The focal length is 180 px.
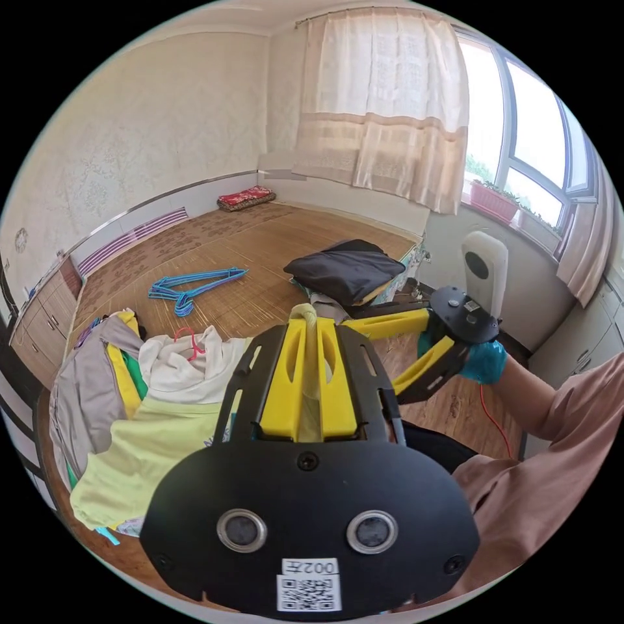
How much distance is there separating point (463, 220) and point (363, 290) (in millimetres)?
1235

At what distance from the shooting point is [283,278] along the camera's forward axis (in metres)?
0.716

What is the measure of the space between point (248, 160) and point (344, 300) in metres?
2.242

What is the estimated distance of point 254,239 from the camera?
100.8 cm

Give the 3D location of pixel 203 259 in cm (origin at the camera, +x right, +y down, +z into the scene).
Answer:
(-59.0, -30.4, 84.8)

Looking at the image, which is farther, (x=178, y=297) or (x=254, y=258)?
(x=254, y=258)

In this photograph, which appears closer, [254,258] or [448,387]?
[254,258]

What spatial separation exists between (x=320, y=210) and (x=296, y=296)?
3.837ft

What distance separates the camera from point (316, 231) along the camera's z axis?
109.5 cm

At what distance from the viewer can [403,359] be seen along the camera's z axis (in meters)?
1.077

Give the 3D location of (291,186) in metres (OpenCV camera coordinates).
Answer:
(-0.232, -1.328, 1.597)

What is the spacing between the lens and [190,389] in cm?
34.1

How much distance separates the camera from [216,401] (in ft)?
1.115

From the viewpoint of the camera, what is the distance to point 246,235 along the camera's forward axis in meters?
1.057

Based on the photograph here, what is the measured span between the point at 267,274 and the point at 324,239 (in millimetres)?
462

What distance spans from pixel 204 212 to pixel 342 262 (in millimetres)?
1843

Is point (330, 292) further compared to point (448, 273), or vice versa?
point (448, 273)

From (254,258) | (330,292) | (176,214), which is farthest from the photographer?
(176,214)

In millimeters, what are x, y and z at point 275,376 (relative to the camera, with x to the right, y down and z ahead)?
(-18, 27, 80)

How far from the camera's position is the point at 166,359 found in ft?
1.152

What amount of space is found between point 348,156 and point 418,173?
1.919 ft

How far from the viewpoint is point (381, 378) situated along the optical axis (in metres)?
0.078

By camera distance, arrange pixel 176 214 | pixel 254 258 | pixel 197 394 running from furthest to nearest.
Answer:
pixel 176 214
pixel 254 258
pixel 197 394
